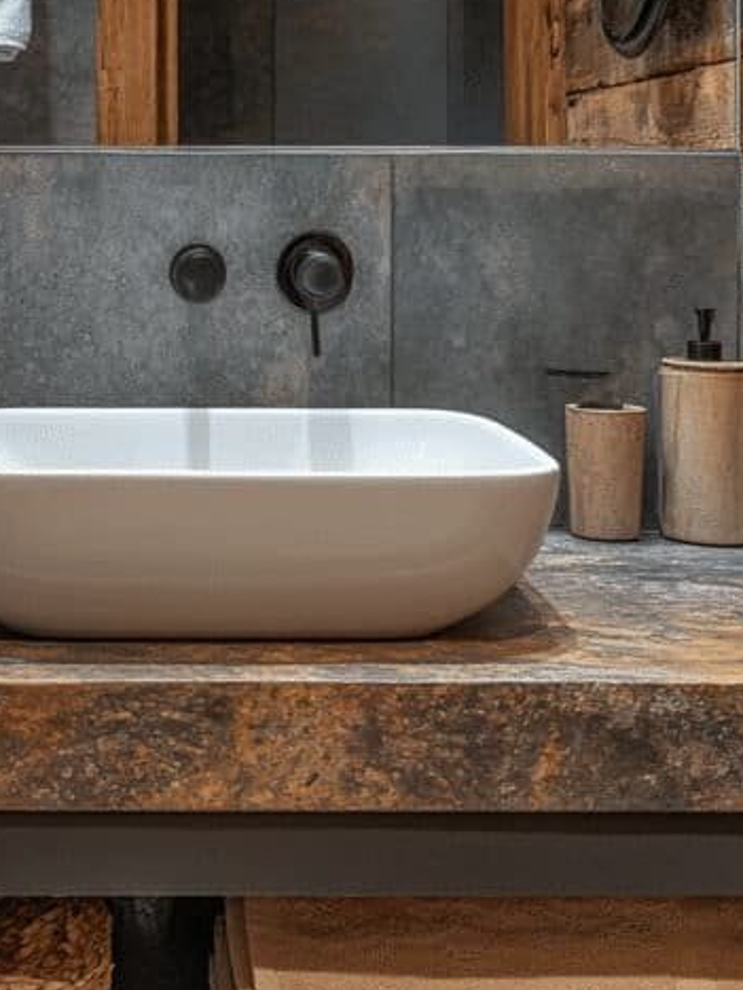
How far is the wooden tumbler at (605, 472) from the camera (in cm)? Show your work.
Opposite edges: (605, 404), (605, 542)
True size ≈ 14.5 cm
Size in pixels = 542 - 404 = 138 px
Focal length ≈ 1640 px
Distance from the camera = focal length · true size / size in pixels = 1640 · 14.5 / 138 = 172.3 cm
